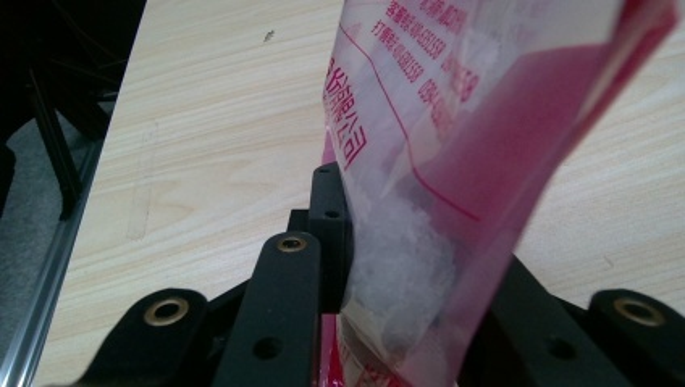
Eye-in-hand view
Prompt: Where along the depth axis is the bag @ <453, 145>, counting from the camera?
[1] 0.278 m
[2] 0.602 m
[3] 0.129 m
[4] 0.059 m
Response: 4

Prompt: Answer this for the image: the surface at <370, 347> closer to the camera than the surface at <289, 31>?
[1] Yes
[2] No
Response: 1

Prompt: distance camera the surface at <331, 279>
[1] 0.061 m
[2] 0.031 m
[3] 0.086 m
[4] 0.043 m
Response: 3

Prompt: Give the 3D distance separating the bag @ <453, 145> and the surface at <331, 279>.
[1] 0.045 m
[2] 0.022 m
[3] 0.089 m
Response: 1

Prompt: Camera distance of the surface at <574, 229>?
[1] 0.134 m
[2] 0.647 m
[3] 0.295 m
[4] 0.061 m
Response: 1

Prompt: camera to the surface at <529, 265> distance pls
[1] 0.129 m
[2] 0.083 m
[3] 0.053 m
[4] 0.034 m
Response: 1

